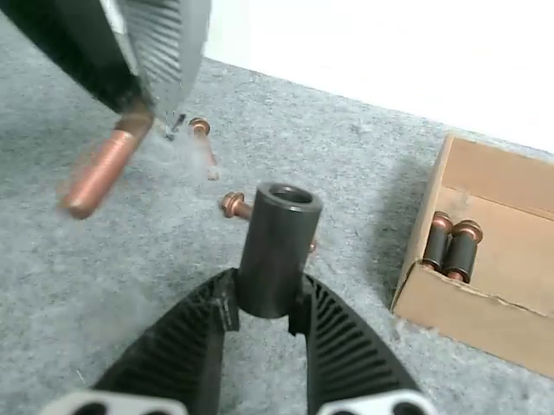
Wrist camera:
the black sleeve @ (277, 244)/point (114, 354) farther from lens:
point (114, 354)
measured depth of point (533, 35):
35.7 centimeters
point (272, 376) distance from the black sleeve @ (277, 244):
12.1 centimeters
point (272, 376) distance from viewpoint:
19.8 centimeters
